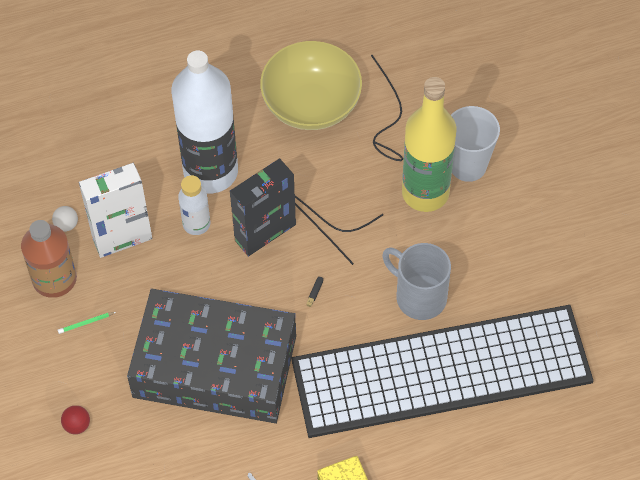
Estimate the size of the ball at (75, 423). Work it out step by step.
Real span ≈ 4.2 cm
Edge pixels: (75, 405), (75, 434)
Span in the image = 434 - 405 = 29 px
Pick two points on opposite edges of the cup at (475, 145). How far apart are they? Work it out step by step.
Real span ≈ 12.0 cm
Edge pixels: (475, 106), (476, 179)
Span in the image = sqrt((476 - 475)^2 + (179 - 106)^2) = 73 px
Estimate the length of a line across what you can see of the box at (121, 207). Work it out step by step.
Real span ≈ 9.0 cm
Edge pixels: (88, 220), (144, 200)
Span in the image = sqrt((144 - 88)^2 + (220 - 200)^2) = 59 px
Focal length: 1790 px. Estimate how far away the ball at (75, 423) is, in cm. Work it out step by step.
Depth = focal length * real span / span in the image = 1790 * 4.2 / 29 = 259.2 cm
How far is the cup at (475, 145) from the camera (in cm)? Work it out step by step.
Depth = focal length * real span / span in the image = 1790 * 12.0 / 73 = 294.2 cm
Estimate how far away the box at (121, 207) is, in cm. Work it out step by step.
Depth = focal length * real span / span in the image = 1790 * 9.0 / 59 = 273.1 cm
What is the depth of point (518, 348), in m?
2.686
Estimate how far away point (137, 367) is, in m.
2.606
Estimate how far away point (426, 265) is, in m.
2.732
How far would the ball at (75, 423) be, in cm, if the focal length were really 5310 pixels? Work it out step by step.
Depth = focal length * real span / span in the image = 5310 * 4.2 / 29 = 769.0 cm
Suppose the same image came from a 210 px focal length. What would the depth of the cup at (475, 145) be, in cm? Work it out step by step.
Depth = focal length * real span / span in the image = 210 * 12.0 / 73 = 34.5 cm
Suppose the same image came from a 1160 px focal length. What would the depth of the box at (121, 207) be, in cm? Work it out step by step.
Depth = focal length * real span / span in the image = 1160 * 9.0 / 59 = 176.9 cm
